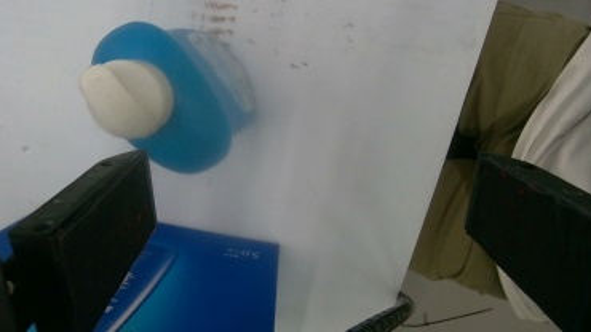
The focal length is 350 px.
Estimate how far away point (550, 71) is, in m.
0.405
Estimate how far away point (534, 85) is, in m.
0.412
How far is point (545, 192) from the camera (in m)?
0.069
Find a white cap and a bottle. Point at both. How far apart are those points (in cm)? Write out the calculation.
White cap: at (125, 88), depth ≈ 13.3 cm
Bottle: at (165, 86), depth ≈ 14.6 cm
Offset in the image plane ≈ 1.2 cm
Depth offset = 14.6 - 13.3 = 1.3 cm
Total distance = √(offset in the image plane² + depth offset²) = √(1.2² + 1.3²) = 1.8 cm
